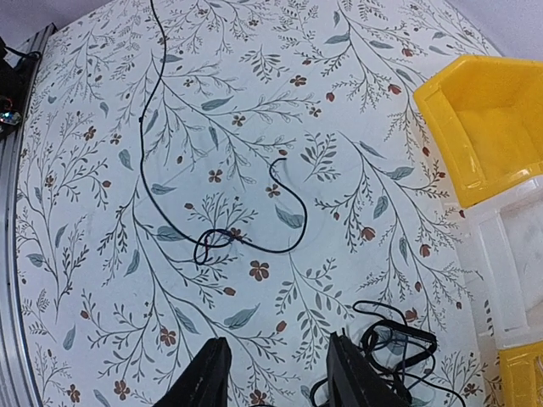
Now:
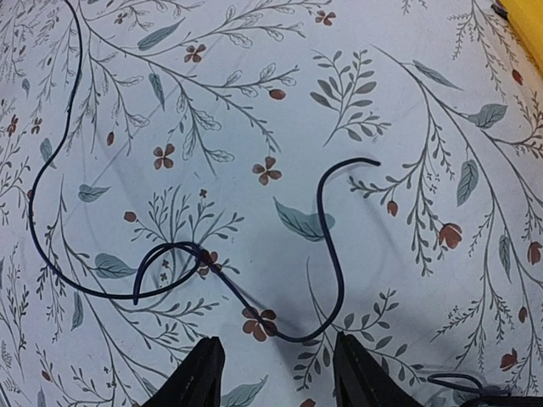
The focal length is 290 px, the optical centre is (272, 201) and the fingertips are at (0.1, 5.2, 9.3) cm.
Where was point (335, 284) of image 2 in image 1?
[303, 252]
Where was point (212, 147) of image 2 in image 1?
[244, 175]
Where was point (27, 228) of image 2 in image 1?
[99, 205]
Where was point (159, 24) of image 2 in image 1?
[216, 95]
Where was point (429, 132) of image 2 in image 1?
[361, 180]
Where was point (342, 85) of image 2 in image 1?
[317, 151]
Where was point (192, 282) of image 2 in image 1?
[223, 245]
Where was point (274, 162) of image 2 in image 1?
[277, 187]
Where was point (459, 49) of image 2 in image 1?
[389, 135]
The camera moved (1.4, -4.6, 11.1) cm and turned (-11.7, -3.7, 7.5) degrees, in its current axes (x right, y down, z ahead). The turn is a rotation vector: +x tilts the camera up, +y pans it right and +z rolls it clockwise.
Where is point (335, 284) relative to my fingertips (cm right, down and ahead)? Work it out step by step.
Match in image 1: (303, 252)
Lens distortion: small
With the camera's turn undone = (303, 252) rotated by (11.7, 3.7, -7.5) degrees = (324, 187)
Parallax in y = 187 - 284 = -97 px
Pixels from centre = 187 - 201 = -14 px
Depth = (focal length · move down - pixels from centre · move ahead) / parallax = (290 · (-4.6) - (-14) · 11.1) / (-97) = (-1334 - (-155.4)) / (-97) = -1178.6 / (-97) = 12.2 cm
Right of the camera ≈ 2.8 cm
Down from the camera ≈ 3.7 cm
Offset = (right, down, depth) - fingertips = (2.8, 3.7, 12.2) - (0.1, 5.2, 9.3) = (2.7, -1.5, 2.9) cm
If I closed now, would that point be between the fingertips? no
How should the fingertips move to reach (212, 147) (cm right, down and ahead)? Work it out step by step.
Match in image 1: (244, 175)
Lens distortion: small
With the camera's turn undone = (244, 175) rotated by (11.7, 3.7, -7.5) degrees = (255, 117)
Parallax in x = 255 - 212 = 43 px
Pixels from centre = 255 - 272 = -17 px
Depth = (focal length · move right - pixels from centre · move ahead) / parallax = (290 · 1.4 - (-17) · 11.1) / 43 = (406 - (-188.7)) / 43 = 594.7 / 43 = 13.8 cm
Right of the camera = (x - centre x) · depth / focal length = (212 - 272) · 13.8 / 290 = -2.9 cm
Down from the camera = (y - centre y) · depth / focal length = (147 - 201) · 13.8 / 290 = -2.6 cm
Offset = (right, down, depth) - fingertips = (-2.9, -2.6, 13.8) - (0.1, 5.2, 9.3) = (-3.0, -7.8, 4.5) cm
If I closed now, would that point be between the fingertips? no
